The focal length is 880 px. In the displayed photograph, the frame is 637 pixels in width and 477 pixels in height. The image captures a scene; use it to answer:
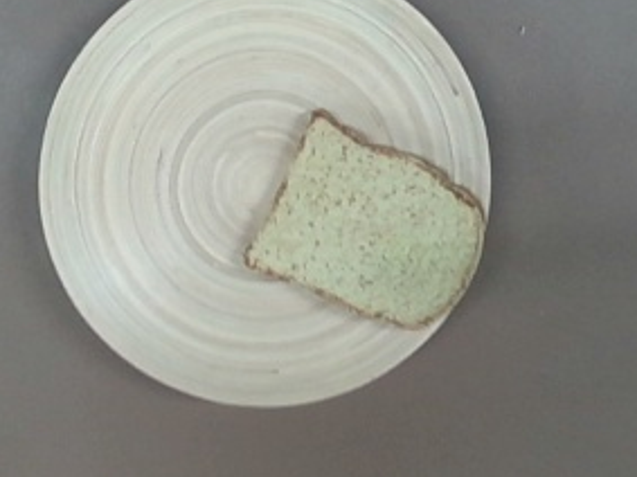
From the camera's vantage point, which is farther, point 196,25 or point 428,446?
point 428,446

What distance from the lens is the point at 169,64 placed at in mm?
582

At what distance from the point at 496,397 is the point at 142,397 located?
266 millimetres

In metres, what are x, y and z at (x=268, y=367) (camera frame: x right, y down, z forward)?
(-0.036, 0.093, 0.625)

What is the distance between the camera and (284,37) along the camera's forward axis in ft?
1.93

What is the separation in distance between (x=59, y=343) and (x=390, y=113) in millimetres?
287

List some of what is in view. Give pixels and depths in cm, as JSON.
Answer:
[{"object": "plate", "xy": [158, 210], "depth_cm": 60.5}, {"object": "toast", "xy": [370, 223], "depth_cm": 59.8}]

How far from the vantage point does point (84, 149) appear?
0.58 m

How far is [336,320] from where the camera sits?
0.62 meters

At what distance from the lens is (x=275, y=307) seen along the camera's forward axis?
2.048 ft

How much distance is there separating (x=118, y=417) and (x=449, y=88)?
334 mm

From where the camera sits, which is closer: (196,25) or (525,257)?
(196,25)

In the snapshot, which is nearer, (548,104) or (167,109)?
(167,109)

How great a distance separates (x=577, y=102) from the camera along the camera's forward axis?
63.8 cm

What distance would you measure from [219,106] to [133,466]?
27.4 cm

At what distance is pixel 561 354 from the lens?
2.184 ft

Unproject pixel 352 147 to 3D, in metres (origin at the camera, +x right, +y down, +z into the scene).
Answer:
(0.022, -0.061, 0.595)

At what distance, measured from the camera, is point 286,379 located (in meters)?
0.63
